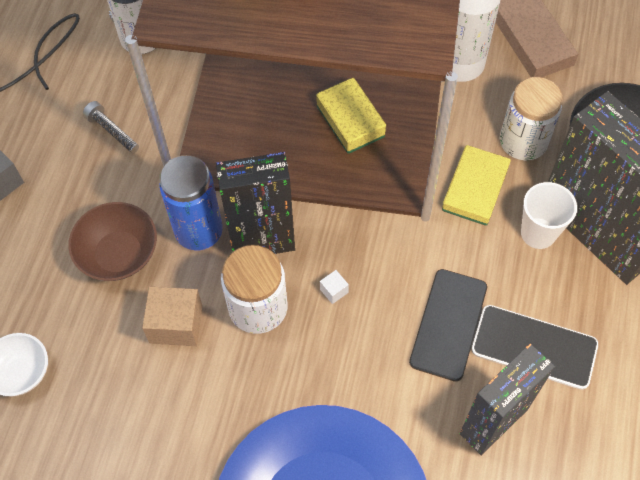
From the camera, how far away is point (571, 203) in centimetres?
123.0

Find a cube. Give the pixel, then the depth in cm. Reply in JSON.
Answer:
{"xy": [334, 286], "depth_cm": 122.9}

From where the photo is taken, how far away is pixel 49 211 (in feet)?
4.318

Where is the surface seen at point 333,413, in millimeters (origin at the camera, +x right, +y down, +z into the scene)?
(17, 215, 1162)

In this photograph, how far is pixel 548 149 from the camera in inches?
53.31

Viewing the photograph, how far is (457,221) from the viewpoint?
130.2 centimetres

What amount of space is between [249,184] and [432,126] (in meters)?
0.367

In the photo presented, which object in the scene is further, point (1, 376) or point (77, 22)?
point (77, 22)

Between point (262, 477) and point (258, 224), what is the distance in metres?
0.313

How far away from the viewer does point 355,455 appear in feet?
3.771

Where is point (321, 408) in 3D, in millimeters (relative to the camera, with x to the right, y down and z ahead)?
(2, 209, 1164)

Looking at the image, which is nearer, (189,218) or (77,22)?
(189,218)

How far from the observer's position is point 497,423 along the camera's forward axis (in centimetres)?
103.1

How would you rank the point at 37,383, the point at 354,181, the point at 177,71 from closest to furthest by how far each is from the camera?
1. the point at 37,383
2. the point at 354,181
3. the point at 177,71

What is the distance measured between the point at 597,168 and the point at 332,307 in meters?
0.380

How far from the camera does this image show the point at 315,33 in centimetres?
104.8

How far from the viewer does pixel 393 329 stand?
1230mm

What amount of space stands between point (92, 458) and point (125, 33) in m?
0.623
